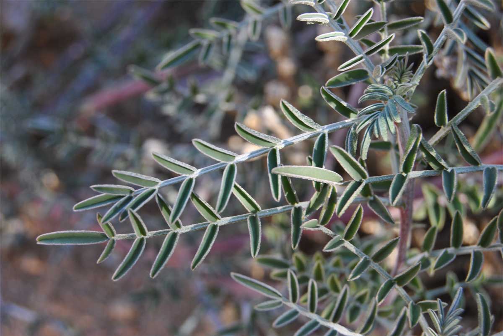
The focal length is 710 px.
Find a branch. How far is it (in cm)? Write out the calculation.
Pixel: (377, 270)
Edges: (320, 226), (428, 327)
Span in pixels = √((428 - 320)² + (327 - 226)²) = 148 px
Real span ≈ 3.2 cm
Depth = focal length × real span / span in pixels = 710 × 3.2 / 148 = 15.4 cm
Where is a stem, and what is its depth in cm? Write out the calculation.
Pixel: (405, 196)
Edges: (395, 273), (404, 110)
Span in pixels = √((404 - 395)² + (273 - 110)²) = 163 px
Real span ≈ 3.7 cm
Depth = focal length × real span / span in pixels = 710 × 3.7 / 163 = 16.1 cm
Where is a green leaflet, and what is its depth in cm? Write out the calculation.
Pixel: (309, 173)
Edges: (273, 168), (342, 178)
Span in pixels = √((342 - 273)² + (178 - 168)²) = 70 px
Real span ≈ 1.4 cm
Depth = focal length × real span / span in pixels = 710 × 1.4 / 70 = 14.2 cm
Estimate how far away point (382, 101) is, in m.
0.144
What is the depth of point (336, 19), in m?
0.150
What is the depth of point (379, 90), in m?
0.140
